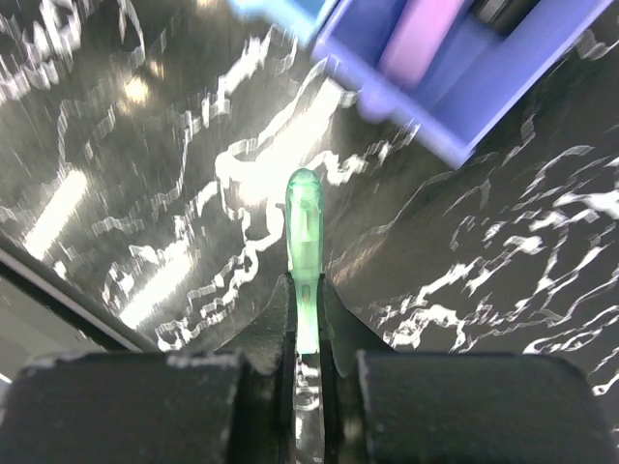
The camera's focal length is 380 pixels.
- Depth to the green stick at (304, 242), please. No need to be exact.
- The camera is separated from the green stick at (304, 242) by 13 centimeters.
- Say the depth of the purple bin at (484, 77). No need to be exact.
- The photo places the purple bin at (484, 77) at a depth of 18 centimeters.
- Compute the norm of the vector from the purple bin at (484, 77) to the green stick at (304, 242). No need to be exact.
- The distance of the purple bin at (484, 77) from the green stick at (304, 242) is about 12 centimeters.
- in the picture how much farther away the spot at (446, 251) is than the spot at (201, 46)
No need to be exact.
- The camera's distance to the spot at (446, 251) is greater than its distance to the spot at (201, 46) by 4 centimeters.
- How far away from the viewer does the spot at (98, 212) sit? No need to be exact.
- The depth of the spot at (98, 212) is 28 centimeters.
